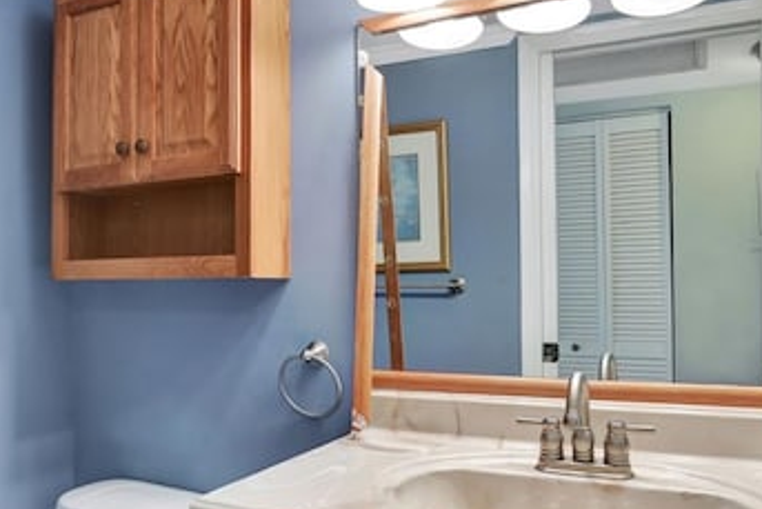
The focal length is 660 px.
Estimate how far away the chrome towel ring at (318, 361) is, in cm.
166.7
